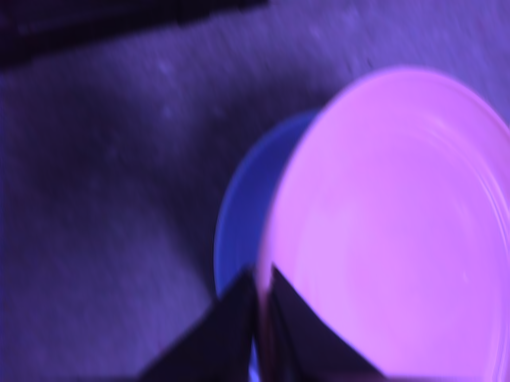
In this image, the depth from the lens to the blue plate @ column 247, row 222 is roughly 0.223 metres.
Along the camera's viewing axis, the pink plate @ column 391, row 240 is 0.187 metres out.
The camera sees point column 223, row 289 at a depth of 0.209 metres.
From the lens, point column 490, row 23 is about 0.384 metres away.
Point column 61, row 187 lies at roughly 0.208 metres from the camera.
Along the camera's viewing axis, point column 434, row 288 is 0.201 metres out.
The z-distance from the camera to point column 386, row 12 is 0.332 metres.
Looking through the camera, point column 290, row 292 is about 0.102 metres away.
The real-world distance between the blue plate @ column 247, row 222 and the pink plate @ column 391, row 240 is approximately 0.084 metres.
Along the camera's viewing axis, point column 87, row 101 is 0.223 metres out.
